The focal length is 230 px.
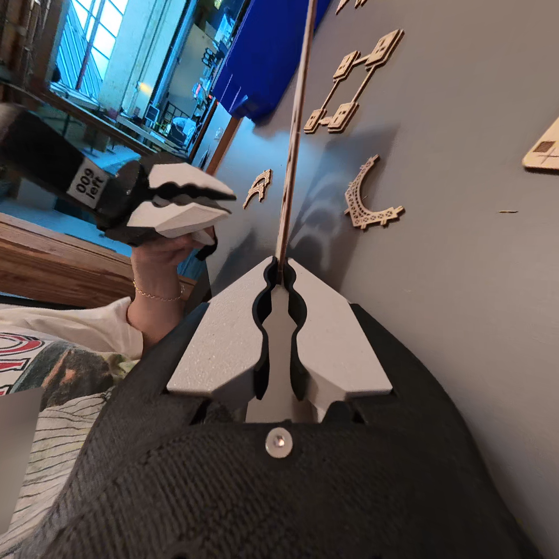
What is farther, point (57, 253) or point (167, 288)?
point (57, 253)

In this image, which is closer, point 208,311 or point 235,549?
point 235,549

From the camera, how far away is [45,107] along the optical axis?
413.3 centimetres

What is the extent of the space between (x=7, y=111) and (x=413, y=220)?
0.911ft

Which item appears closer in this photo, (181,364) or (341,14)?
(181,364)

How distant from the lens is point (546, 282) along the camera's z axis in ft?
0.255

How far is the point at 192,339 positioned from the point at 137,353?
0.332 metres

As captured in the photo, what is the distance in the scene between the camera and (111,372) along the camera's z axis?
0.268 metres

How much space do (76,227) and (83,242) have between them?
192.41 inches

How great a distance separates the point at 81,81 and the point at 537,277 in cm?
696.9

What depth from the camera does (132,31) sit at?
464.6 centimetres

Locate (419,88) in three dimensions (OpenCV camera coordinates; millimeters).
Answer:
(93, -127, 156)

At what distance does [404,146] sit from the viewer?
0.149m

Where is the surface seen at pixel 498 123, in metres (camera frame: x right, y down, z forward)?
(0.101, -0.072, 0.108)

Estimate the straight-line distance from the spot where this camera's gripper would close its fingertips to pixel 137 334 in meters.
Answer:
0.313

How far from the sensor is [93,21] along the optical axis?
4.216 metres

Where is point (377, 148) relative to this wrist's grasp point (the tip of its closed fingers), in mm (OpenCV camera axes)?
(70, -80, 16)

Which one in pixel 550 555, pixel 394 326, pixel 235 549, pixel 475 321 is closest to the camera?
pixel 235 549

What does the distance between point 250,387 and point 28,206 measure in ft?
20.431

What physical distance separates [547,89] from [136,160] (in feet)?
0.933

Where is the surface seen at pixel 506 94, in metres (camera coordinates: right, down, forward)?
(0.106, -0.087, 0.109)

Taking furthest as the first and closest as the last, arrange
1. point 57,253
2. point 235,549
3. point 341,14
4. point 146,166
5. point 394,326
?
point 57,253, point 341,14, point 146,166, point 394,326, point 235,549

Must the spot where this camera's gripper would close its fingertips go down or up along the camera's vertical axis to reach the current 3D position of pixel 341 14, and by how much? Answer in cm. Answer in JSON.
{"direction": "up", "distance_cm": 35.5}

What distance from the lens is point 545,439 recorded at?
0.220 ft

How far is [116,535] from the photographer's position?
3.8 centimetres

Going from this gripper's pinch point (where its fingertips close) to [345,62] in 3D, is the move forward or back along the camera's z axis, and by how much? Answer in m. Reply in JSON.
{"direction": "forward", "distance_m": 0.096}

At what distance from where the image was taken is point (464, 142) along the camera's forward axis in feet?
0.386
